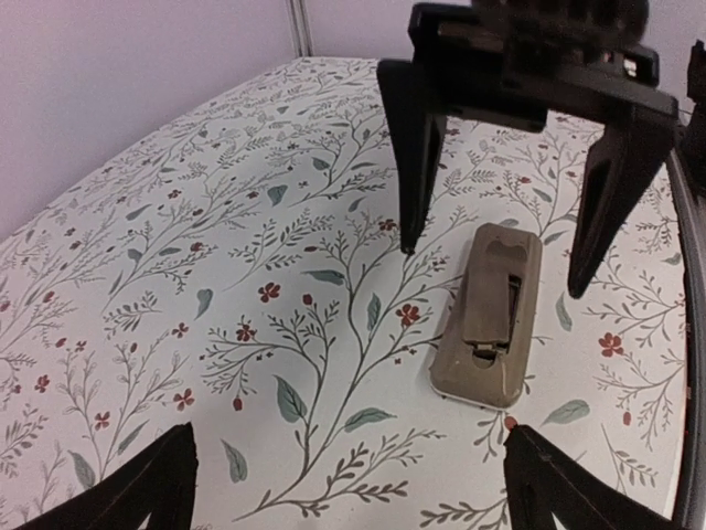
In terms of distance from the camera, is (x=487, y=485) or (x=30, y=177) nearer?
(x=487, y=485)

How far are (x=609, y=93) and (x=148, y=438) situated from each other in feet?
0.905

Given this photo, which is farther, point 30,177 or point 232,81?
point 232,81

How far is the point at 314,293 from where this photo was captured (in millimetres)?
250

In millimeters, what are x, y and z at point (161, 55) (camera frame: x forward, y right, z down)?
(513, -314, -341)

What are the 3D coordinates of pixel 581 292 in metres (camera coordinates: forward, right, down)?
(0.131, 0.093, 0.013)

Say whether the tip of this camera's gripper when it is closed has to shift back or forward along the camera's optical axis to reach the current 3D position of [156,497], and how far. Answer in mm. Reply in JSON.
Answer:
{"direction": "back", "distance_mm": 24}

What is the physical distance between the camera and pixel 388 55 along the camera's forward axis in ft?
2.282

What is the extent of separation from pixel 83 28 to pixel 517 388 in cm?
65.8

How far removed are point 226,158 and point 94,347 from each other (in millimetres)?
264

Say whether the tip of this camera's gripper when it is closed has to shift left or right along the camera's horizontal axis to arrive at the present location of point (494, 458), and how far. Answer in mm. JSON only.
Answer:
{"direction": "right", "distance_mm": 71}

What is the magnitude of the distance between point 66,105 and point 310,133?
0.374 m

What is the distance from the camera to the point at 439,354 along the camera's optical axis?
0.186 meters

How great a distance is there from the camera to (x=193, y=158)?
430 millimetres

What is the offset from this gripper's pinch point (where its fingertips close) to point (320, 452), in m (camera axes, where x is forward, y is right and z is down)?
(0.079, -0.015, 0.045)

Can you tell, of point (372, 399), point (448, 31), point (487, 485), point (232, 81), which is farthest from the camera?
point (232, 81)

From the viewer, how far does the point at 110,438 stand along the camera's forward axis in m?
0.180

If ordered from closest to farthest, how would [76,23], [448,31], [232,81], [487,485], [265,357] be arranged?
[448,31] < [487,485] < [265,357] < [76,23] < [232,81]

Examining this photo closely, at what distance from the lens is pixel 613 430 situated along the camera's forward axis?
6.02 inches

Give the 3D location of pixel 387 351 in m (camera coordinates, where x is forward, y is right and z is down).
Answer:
(0.211, 0.022, 0.053)

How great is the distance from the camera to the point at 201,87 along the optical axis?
1.986 feet

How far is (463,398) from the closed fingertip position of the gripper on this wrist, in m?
0.101

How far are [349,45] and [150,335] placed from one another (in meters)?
0.727

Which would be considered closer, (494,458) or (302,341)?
(494,458)

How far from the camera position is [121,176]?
17.07 inches

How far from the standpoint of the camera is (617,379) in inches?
6.81

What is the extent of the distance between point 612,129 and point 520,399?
0.460 feet
